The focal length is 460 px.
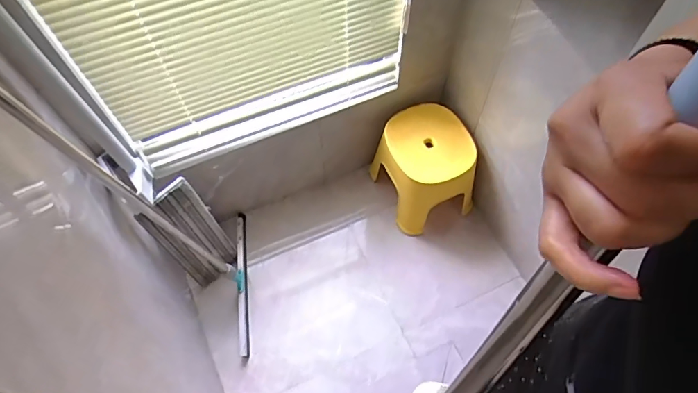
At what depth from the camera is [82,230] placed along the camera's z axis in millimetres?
862

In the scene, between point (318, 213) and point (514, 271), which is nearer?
point (514, 271)

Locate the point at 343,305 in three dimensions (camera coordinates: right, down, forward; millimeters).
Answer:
(-17, 347, 1471)

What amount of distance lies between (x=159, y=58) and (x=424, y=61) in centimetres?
75.1

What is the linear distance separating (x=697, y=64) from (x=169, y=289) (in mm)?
1252

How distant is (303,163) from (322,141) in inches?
4.17

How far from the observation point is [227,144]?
4.366 feet

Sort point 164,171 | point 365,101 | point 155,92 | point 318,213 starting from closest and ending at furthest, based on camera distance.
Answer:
point 155,92 → point 164,171 → point 365,101 → point 318,213

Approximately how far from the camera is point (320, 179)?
5.491 ft

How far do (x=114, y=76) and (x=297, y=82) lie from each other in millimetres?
458

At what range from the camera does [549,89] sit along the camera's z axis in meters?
1.185

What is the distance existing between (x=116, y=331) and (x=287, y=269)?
2.813 ft

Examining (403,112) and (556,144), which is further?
(403,112)

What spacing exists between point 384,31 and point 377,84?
0.195 meters

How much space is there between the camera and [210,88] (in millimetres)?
1154

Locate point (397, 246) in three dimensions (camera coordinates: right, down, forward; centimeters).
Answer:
(16.6, 16.8, 156.8)

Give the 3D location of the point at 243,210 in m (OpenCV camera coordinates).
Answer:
(-0.359, 0.049, 1.583)

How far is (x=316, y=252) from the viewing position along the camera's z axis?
1641 mm

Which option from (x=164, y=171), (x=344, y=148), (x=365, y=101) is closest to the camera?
(x=164, y=171)

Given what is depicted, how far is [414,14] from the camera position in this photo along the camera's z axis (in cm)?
122.2

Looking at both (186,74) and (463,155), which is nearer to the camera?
(186,74)

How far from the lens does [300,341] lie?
1.402 meters

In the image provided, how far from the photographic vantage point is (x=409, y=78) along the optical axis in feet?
4.698
